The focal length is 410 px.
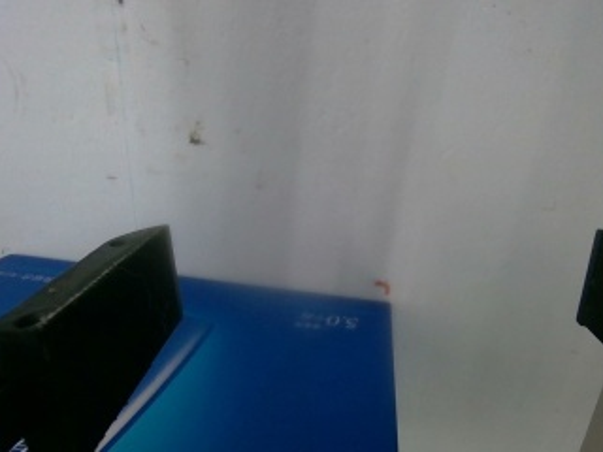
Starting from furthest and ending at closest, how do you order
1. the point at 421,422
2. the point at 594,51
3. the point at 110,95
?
1. the point at 421,422
2. the point at 110,95
3. the point at 594,51

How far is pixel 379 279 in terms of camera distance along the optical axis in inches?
9.54

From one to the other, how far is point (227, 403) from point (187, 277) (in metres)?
0.110

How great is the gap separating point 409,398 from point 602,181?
0.177 meters

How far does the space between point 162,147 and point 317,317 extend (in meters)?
0.128

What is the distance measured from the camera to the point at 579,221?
211 mm

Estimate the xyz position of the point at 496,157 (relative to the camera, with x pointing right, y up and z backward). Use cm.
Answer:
(10.3, 3.6, -20.7)

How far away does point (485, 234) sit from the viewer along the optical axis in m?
0.222

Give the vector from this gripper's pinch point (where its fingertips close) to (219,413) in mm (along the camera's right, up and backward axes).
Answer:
(-51, -66, -50)

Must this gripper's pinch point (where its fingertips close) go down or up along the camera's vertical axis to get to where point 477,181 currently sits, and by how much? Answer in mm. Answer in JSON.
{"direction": "up", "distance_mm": 31}

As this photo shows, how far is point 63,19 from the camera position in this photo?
0.221m

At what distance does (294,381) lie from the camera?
0.180 m

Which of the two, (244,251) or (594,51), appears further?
(244,251)

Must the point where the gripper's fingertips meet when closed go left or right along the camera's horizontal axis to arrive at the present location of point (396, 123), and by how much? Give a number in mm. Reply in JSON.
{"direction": "right", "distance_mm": 30}

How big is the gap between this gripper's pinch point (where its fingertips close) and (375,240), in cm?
12.4

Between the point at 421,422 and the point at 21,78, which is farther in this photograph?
the point at 421,422

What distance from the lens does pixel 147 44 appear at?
0.714ft

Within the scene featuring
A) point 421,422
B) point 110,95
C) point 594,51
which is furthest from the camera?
point 421,422

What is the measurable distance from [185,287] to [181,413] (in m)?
0.098

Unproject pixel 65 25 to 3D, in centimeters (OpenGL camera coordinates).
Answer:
(-12.2, 10.4, -22.2)

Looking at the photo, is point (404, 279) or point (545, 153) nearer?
point (545, 153)

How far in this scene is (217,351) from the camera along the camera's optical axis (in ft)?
0.647

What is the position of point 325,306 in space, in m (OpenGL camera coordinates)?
(0.014, -0.046, -0.237)

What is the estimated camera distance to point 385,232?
0.232 m

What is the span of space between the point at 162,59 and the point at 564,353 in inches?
11.38

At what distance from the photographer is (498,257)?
0.226 metres

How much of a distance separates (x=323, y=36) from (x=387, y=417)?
0.178m
